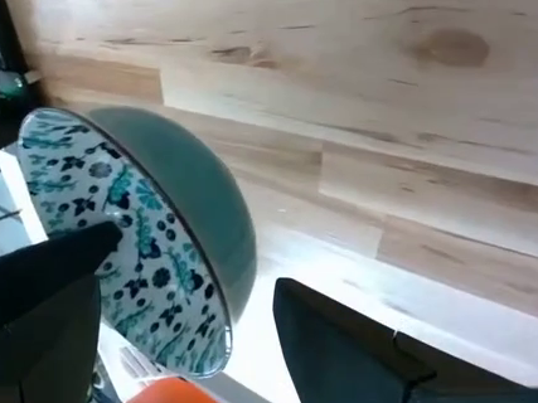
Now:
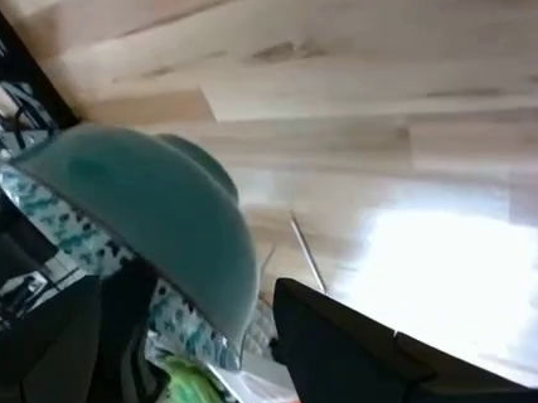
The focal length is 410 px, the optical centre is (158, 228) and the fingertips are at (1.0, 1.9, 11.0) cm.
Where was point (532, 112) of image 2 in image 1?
[414, 164]
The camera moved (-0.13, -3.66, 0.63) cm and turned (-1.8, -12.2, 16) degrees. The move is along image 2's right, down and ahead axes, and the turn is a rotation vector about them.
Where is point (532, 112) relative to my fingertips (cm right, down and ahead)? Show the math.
In image 1: (414, 164)
Lens distortion: small
Corrected for the turn = (414, 164) rotated by (1.8, 12.2, -16) degrees = (521, 44)
Shift in y = 44 - 112 = -68 px
Pixels from centre = 44 - 228 = -184 px
Depth = (focal length * move down - pixels from centre * move ahead) / shift = (410 * (-3.66) - (-184) * 0.63) / (-68) = (-1500.6 - (-115.92)) / (-68) = -1384.68 / (-68) = 20.4 cm
Right of the camera ≈ 18.9 cm
Down from the camera ≈ -5.8 cm
Offset = (right, down, depth) - fingertips = (18.9, -5.8, 20.4) - (1.0, 1.9, 11.0) = (17.9, -7.7, 9.4) cm
Between the fingers? no
